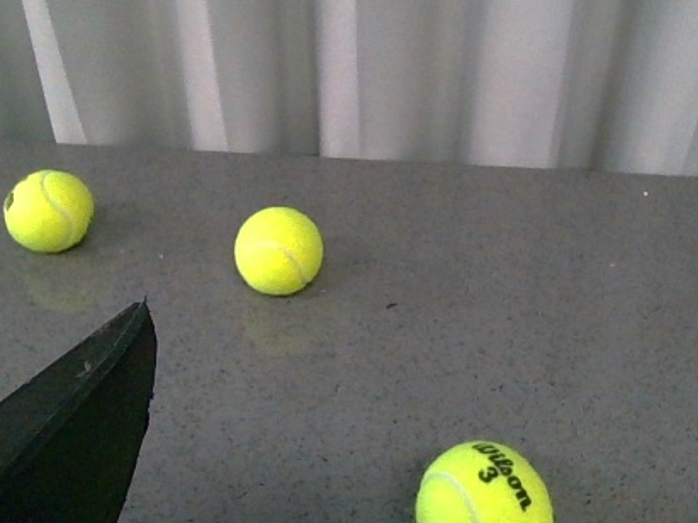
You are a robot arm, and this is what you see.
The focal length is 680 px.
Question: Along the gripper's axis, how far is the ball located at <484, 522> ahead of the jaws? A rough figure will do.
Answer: About 11 cm.

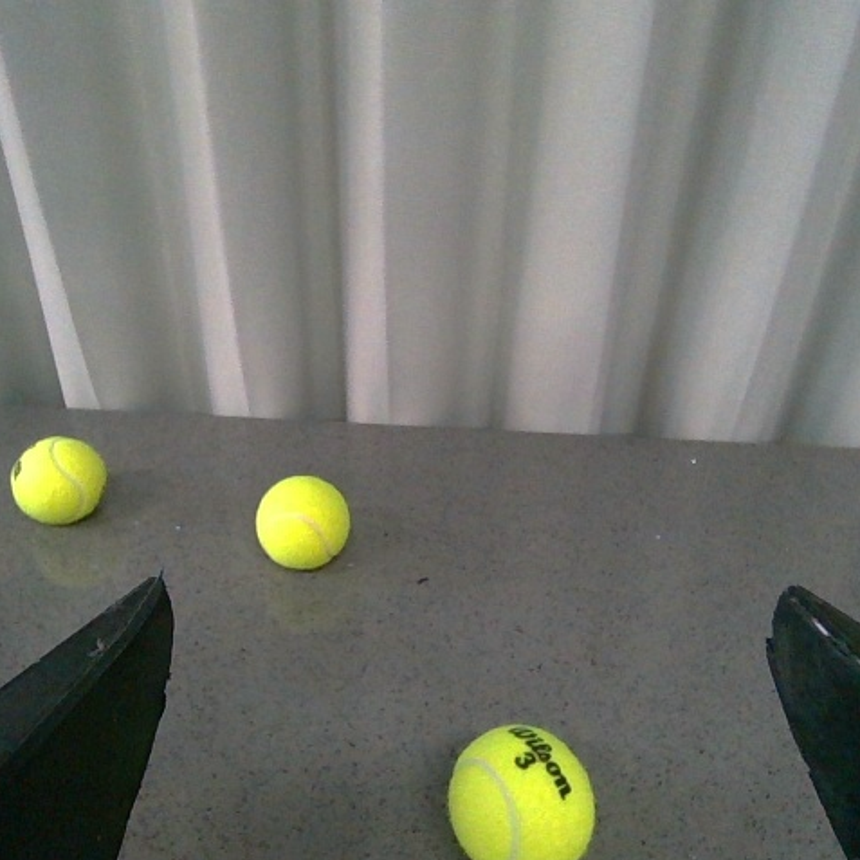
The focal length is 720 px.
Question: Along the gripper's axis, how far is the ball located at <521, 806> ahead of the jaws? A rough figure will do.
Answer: About 12 cm.

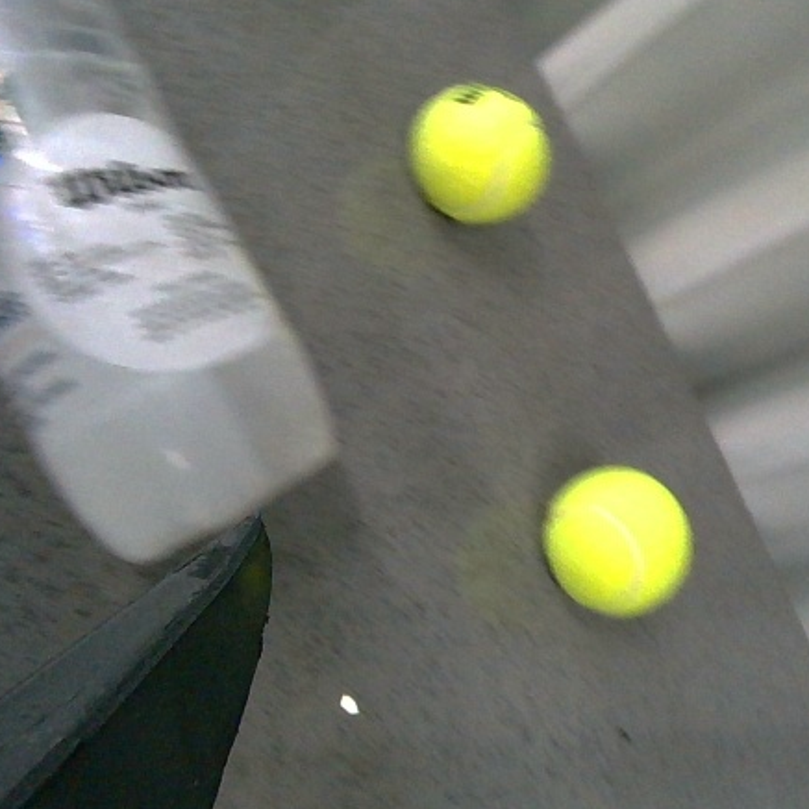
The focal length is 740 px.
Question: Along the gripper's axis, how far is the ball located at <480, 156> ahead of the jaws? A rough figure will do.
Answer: About 29 cm.

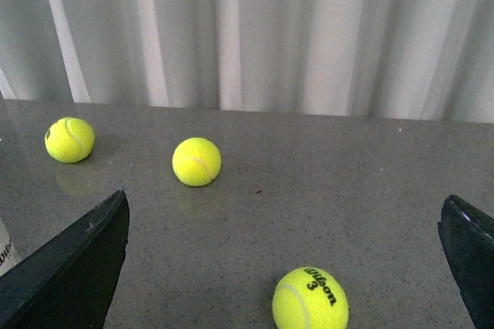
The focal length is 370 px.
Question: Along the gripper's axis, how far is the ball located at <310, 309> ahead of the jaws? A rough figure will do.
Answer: About 12 cm.

